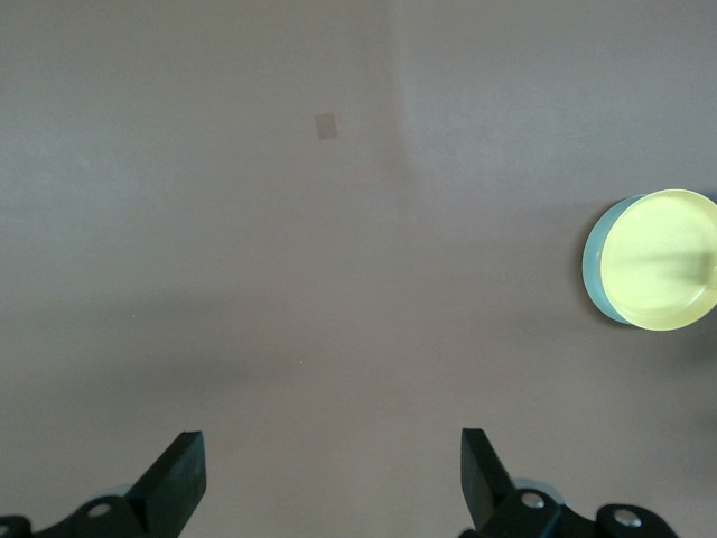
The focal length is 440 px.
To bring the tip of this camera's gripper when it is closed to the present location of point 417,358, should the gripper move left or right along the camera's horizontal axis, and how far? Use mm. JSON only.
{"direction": "right", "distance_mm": 86}

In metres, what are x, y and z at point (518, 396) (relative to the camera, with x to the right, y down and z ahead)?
(0.220, 0.173, 0.611)

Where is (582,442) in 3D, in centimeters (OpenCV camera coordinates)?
(32.1, 24.6, 62.9)

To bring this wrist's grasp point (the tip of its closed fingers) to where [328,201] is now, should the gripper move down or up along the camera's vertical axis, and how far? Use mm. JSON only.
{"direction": "up", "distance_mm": 154}

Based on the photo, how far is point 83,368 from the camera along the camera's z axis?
0.561 metres

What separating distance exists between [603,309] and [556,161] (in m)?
0.212

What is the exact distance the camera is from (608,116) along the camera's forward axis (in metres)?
0.562

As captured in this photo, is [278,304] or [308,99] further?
[278,304]

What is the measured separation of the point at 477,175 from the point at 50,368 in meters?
0.607

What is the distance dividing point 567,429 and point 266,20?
679mm

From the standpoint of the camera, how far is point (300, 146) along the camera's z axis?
0.539 metres

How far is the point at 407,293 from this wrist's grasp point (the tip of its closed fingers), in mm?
420

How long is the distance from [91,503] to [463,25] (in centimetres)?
59.2

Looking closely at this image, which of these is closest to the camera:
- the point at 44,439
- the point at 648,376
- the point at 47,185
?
the point at 47,185

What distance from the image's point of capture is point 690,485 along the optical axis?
2.138 feet

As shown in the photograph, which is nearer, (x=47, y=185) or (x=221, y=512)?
(x=47, y=185)

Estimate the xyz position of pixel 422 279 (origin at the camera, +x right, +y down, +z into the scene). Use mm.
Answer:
(81, 8, 576)

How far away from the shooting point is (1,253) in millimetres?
533

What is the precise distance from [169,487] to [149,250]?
18.96 inches

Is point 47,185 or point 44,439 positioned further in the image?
point 44,439

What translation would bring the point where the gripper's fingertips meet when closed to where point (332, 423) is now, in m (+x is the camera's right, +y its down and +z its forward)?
(-0.031, 0.143, 0.432)

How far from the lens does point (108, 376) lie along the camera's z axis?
0.565 meters

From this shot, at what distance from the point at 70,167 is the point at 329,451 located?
49.4 cm

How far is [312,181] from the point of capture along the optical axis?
0.546m

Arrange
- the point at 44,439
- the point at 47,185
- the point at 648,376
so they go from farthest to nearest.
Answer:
the point at 648,376 → the point at 44,439 → the point at 47,185

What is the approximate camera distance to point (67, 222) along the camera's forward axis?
1.750 feet

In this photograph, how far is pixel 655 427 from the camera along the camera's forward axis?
634 millimetres
